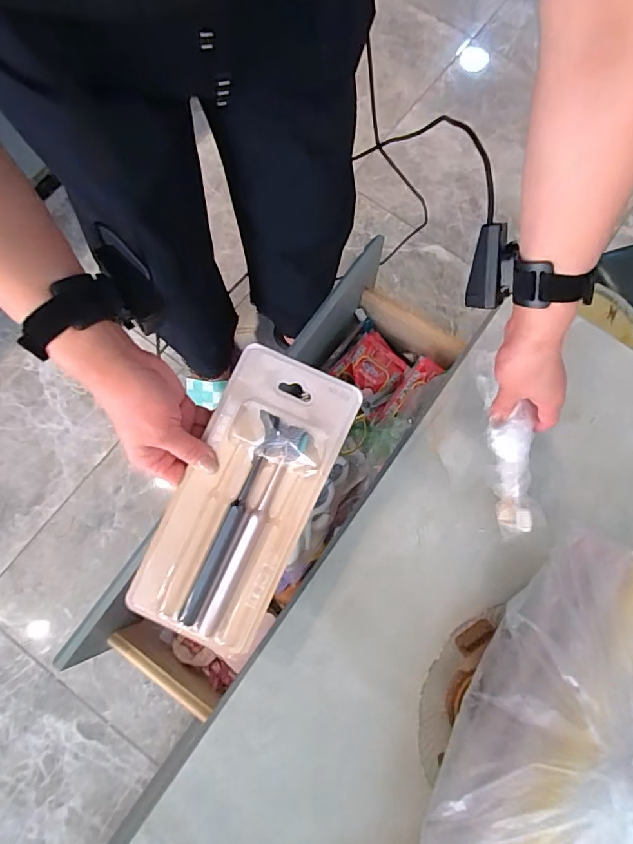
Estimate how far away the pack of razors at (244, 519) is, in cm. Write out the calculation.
Edges: (305, 364), (181, 635)
Actual size ≈ 23.9 cm
Size in the image = sqrt((305 - 181)^2 + (635 - 364)^2) = 298 px
Focal length ≈ 480 px
Depth = focal length * actual size / size in the image = 480 * 23.9 / 298 = 38.5 cm
